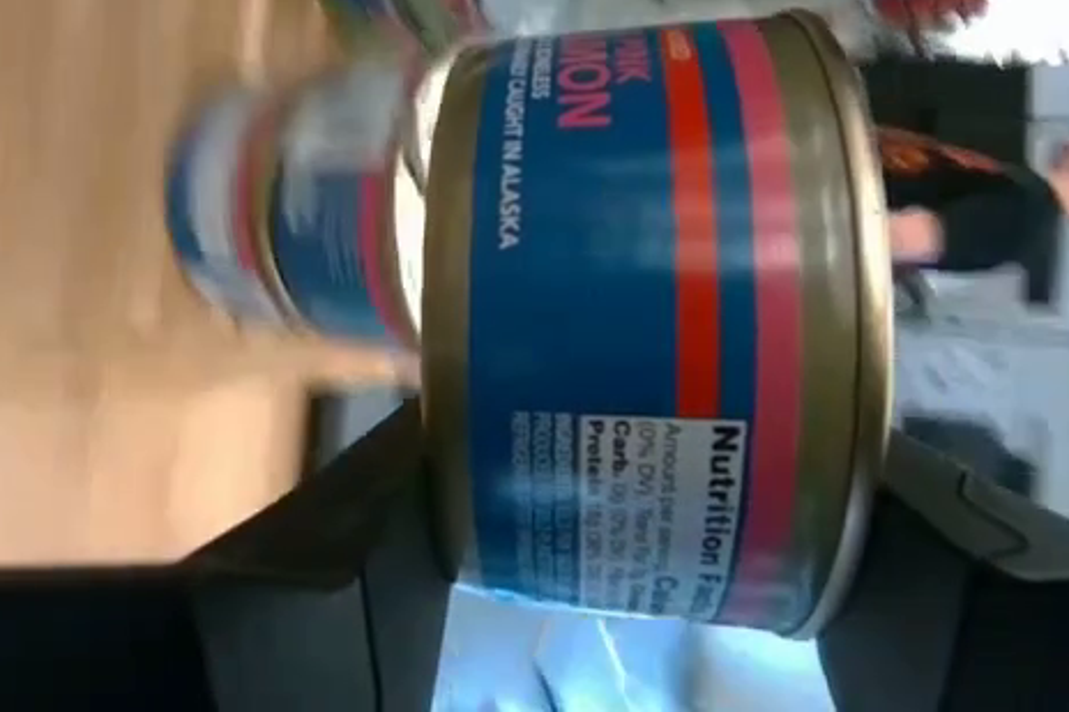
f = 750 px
required jaw opening for the can	46 mm
length (the can)	69 mm
